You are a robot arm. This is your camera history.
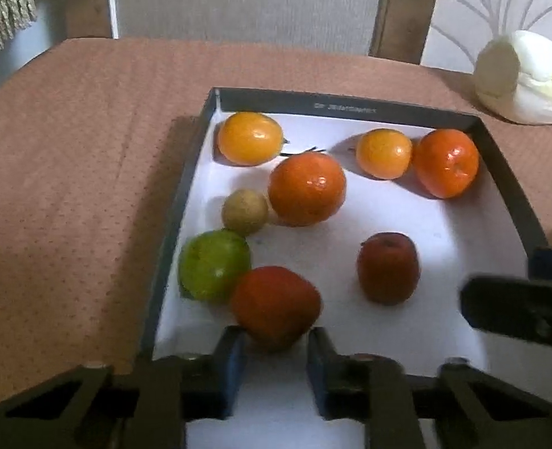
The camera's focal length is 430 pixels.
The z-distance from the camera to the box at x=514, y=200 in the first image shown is 0.206 m.
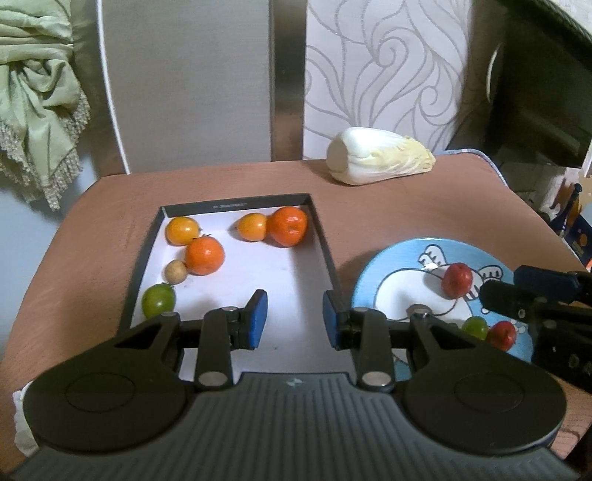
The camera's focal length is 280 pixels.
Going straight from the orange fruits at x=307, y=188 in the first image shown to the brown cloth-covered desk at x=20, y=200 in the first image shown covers 0.171 m.
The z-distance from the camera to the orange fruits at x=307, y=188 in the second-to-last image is 0.202 m.
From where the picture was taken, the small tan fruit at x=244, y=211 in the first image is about 0.207 m away.
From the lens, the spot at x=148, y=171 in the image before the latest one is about 0.250 m away.
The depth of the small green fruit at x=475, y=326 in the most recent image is 0.194 m.
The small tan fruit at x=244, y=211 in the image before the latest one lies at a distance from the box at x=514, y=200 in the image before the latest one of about 0.144 m.
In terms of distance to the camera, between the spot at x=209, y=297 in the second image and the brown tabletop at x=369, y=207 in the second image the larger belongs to the brown tabletop at x=369, y=207 in the second image.
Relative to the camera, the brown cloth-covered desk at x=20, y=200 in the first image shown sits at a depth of 0.226 m.
